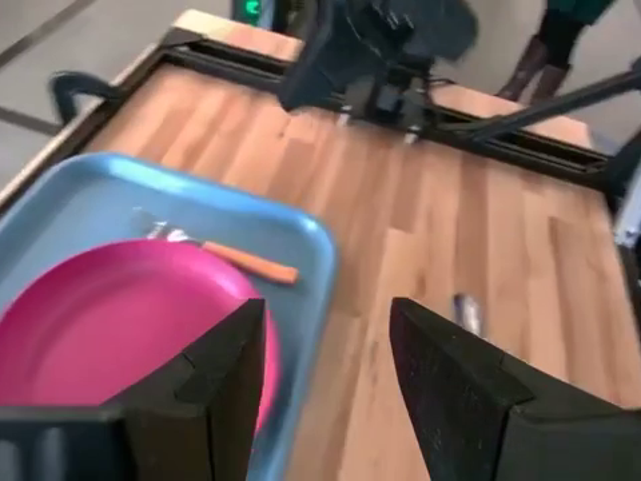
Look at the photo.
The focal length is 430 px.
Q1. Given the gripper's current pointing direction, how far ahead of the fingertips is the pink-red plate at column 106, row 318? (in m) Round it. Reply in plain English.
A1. In the gripper's forward direction, the gap from the tips to the pink-red plate at column 106, row 318 measures 0.28 meters.

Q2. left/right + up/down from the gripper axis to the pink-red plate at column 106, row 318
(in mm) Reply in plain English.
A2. To line the gripper up with the pink-red plate at column 106, row 318 in its own frame, it should move 196 millimeters left and 158 millimeters down.

